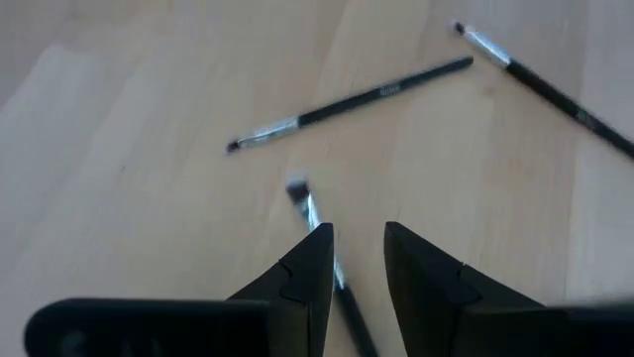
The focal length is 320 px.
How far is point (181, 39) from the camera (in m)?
0.167
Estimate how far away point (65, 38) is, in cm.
16.4
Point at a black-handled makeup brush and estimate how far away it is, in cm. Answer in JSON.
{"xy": [282, 128], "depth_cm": 15.5}
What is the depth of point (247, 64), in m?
0.165
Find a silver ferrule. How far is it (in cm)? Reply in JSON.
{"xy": [498, 55], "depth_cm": 17.3}
